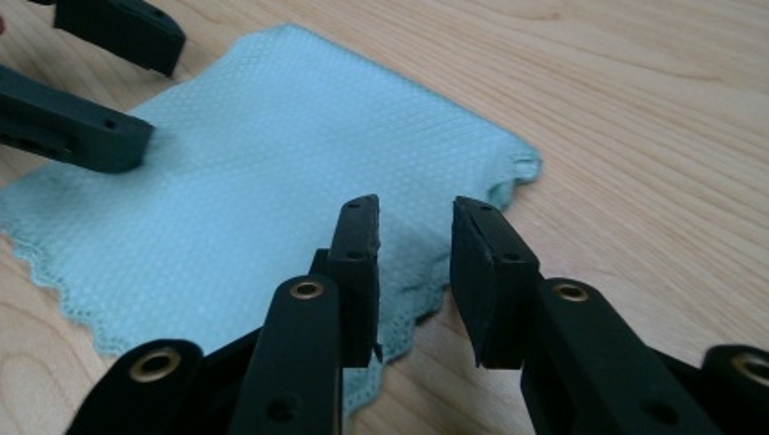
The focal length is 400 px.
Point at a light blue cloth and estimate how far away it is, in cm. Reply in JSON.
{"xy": [167, 243], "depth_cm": 12.2}
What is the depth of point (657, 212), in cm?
11.9
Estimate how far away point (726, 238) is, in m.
0.11
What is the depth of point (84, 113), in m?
0.12
